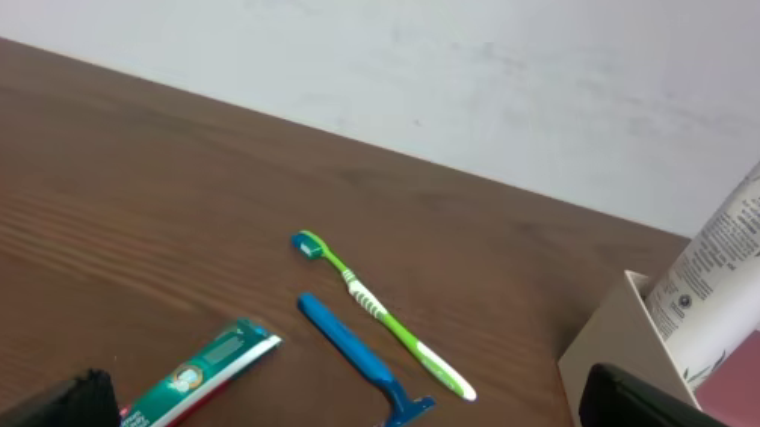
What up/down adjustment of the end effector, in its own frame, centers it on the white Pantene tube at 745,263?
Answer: down 2.3 in
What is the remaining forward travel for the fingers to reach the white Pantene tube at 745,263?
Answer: around 5.7 in
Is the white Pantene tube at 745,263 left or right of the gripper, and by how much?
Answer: right 8.3 in
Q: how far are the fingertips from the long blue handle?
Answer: around 9.4 in
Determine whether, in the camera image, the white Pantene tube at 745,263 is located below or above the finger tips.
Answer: above
